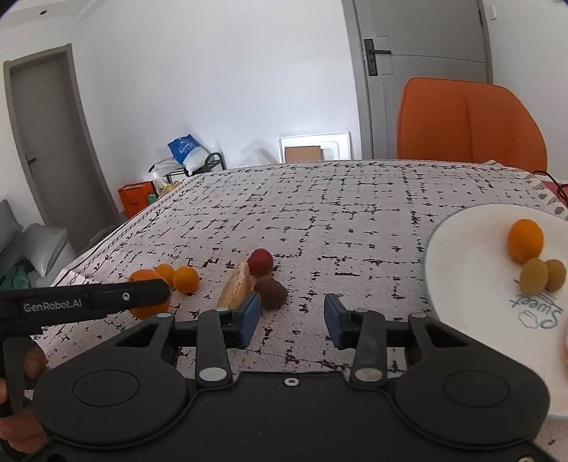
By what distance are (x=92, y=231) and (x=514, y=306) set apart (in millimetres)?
2966

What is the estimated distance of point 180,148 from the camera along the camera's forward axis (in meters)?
1.720

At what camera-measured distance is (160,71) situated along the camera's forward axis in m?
1.599

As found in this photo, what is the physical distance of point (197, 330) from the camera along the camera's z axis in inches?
3.31

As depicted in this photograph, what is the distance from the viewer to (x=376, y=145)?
1.537 meters

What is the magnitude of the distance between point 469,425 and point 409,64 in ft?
5.510

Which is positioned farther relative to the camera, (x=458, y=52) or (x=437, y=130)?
(x=458, y=52)

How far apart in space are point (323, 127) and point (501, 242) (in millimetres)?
1567

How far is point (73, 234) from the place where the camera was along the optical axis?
1.903 metres

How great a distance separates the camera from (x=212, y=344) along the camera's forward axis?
0.071 meters

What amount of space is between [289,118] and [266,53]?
477 millimetres

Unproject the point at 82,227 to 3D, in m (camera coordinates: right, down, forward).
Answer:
(-2.060, -0.076, 2.010)

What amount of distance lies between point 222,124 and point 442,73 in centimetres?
152.2

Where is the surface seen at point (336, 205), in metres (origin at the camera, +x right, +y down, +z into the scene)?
(0.053, -0.035, 0.315)

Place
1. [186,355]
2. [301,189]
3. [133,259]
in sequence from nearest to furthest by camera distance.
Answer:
[186,355]
[133,259]
[301,189]

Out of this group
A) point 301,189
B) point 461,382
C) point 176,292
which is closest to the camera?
point 461,382

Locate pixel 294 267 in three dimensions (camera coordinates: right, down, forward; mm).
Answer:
(3, 29, 232)

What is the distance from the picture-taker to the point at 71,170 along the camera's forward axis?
1806 millimetres

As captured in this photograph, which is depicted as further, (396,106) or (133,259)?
(396,106)

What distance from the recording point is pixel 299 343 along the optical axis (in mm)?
166

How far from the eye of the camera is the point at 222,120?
68.39 inches

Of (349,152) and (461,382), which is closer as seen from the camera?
(461,382)

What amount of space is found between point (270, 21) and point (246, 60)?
31.7 cm
